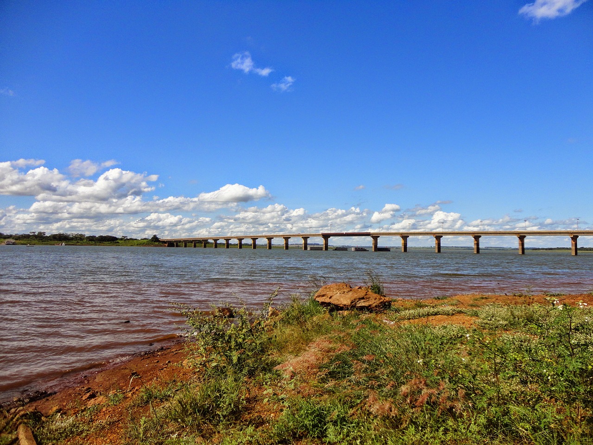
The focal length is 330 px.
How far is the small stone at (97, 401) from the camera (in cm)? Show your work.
Opposite edges: (86, 403), (107, 398)
Real span ≈ 37.0 cm
Span in pixels = √((107 − 86)² + (403 − 398)²) = 22 px
Distance from the camera = focal length × real span / span in pixels = 330 × 37.0 / 22 = 555.0 cm
